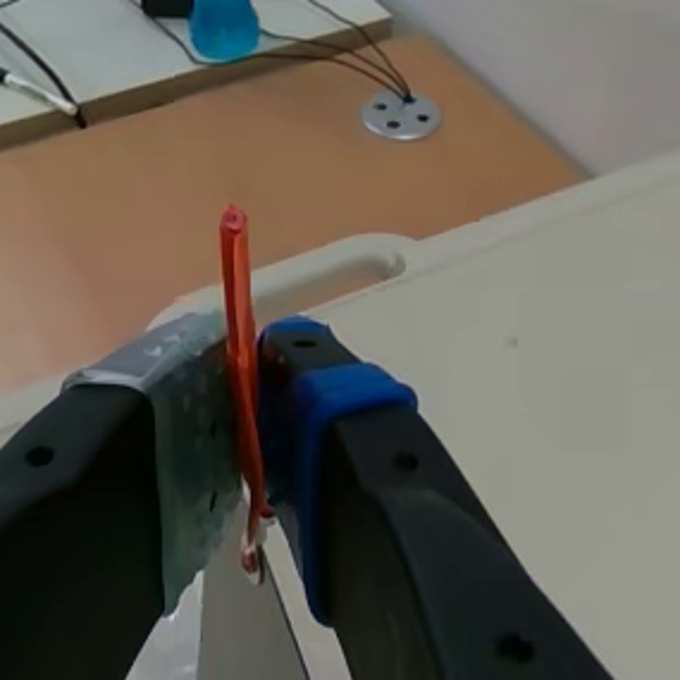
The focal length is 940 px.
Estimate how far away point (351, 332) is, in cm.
39.8
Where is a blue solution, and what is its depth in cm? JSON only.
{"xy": [223, 20], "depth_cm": 90.6}
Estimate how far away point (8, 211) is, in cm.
78.0
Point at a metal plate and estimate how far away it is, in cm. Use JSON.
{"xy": [399, 120], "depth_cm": 86.6}
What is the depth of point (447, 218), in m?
0.78
